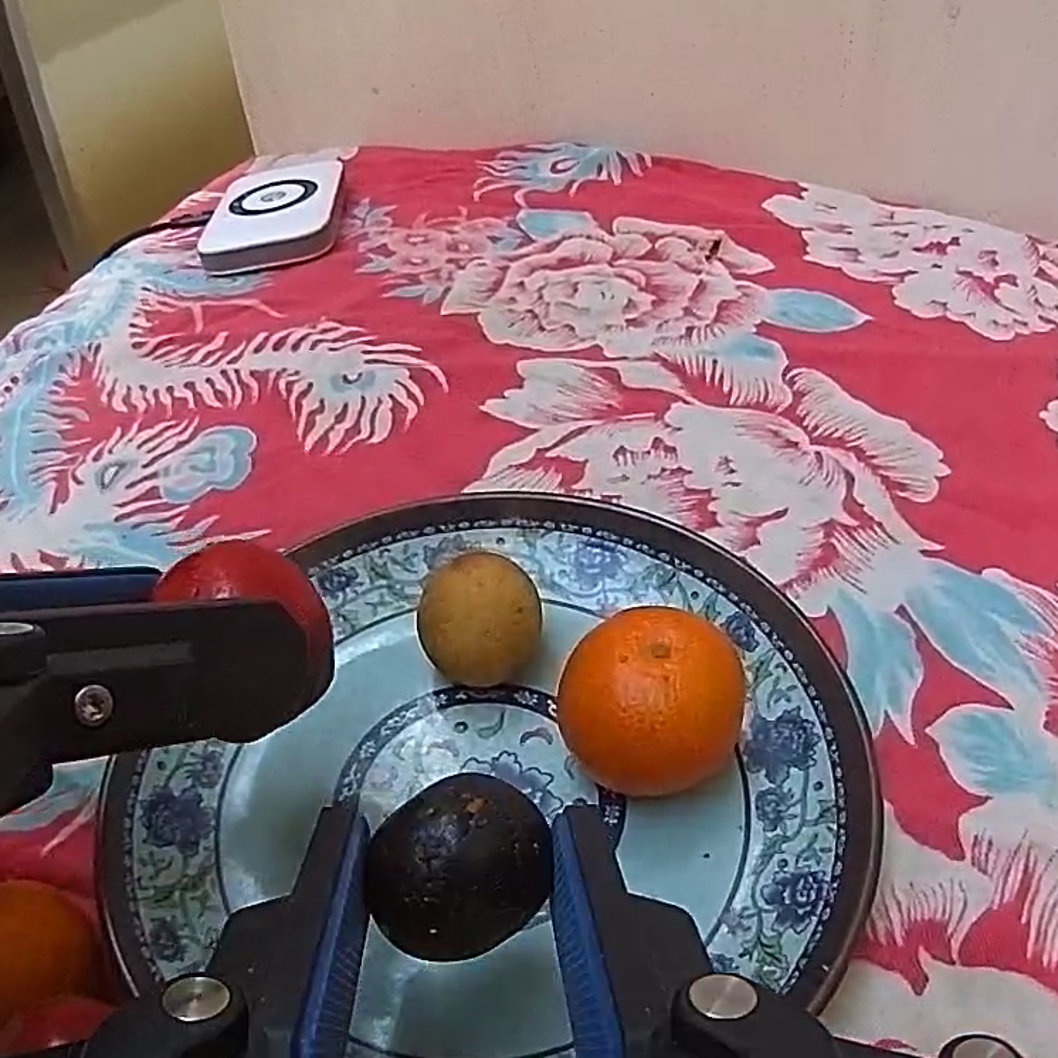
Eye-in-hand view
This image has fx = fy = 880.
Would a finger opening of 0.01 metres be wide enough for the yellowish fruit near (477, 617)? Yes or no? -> No.
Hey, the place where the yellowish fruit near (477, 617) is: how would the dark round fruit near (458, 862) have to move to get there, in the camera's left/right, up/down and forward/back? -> Right by 0.003 metres, up by 0.031 metres, forward by 0.061 metres.
